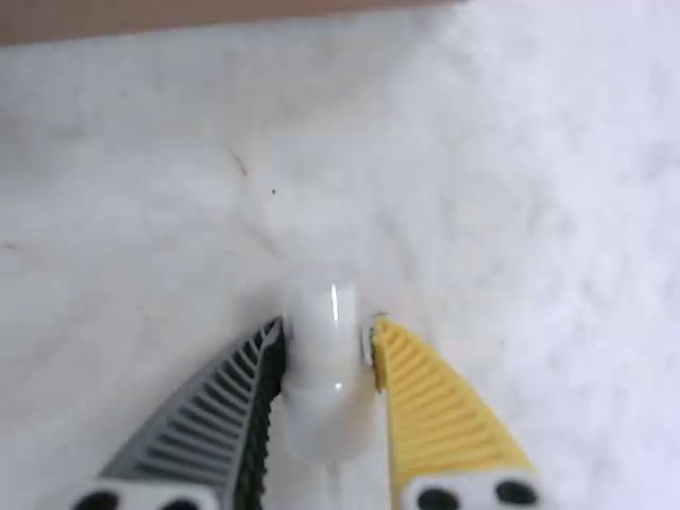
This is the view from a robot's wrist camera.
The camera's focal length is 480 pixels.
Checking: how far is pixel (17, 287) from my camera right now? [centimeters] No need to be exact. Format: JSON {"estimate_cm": 12}
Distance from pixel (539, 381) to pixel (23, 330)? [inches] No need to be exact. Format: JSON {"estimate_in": 6}
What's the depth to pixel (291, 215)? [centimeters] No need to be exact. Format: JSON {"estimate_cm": 13}
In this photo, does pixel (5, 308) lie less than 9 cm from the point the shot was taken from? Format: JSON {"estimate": false}
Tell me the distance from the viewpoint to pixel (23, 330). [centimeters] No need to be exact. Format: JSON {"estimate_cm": 13}
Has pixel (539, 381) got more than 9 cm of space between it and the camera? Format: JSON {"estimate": true}
